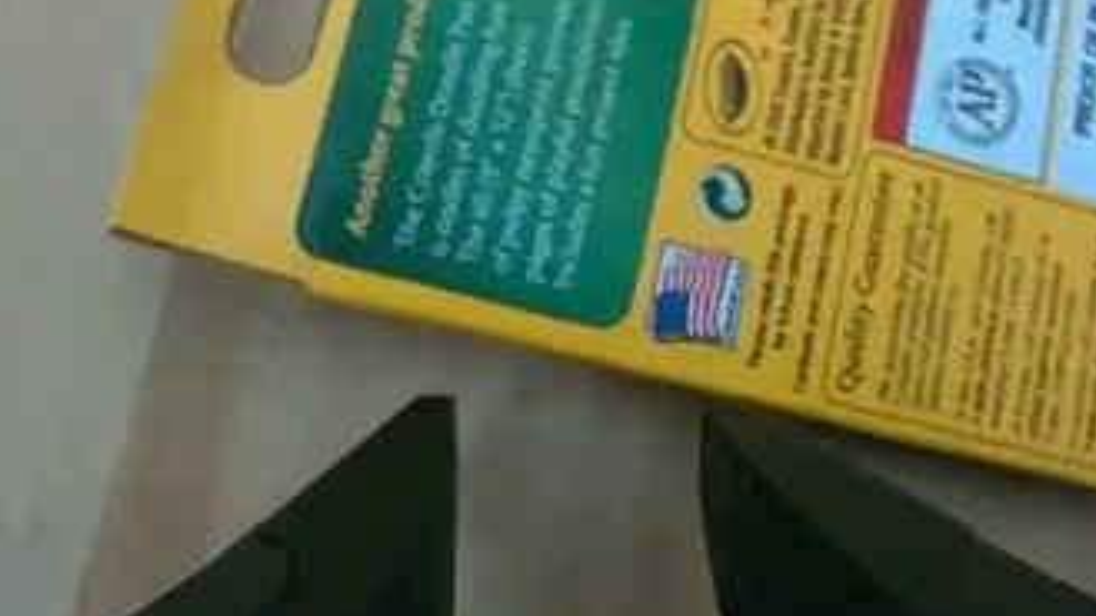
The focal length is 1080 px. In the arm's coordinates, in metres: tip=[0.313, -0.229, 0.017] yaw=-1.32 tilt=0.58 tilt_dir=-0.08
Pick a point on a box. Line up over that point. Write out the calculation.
Box: pixel (757, 121)
Where the gripper would land: (568, 443)
Offset right in the image ~ 0.016 m
Offset up in the image ~ 0.032 m
Image right, in the arm's axes = (cos(yaw), sin(yaw)) = (cos(-1.32), sin(-1.32)) = (0.248, -0.969)
Image up, in the arm's axes = (-sin(yaw), cos(yaw)) = (0.969, 0.248)
Move = offset right * image right + offset up * image up = 0.016 * (0.248, -0.969) + 0.032 * (0.969, 0.248) = (0.035, -0.008) m
Target = tip + move = (0.313, -0.229) + (0.035, -0.008) = (0.348, -0.237) m
Length of the move = sqrt(0.035**2 + (-0.008)**2) = 0.036 m
Lined up before moving (within 0.02 m)? 0.036 >= 0.02, so no
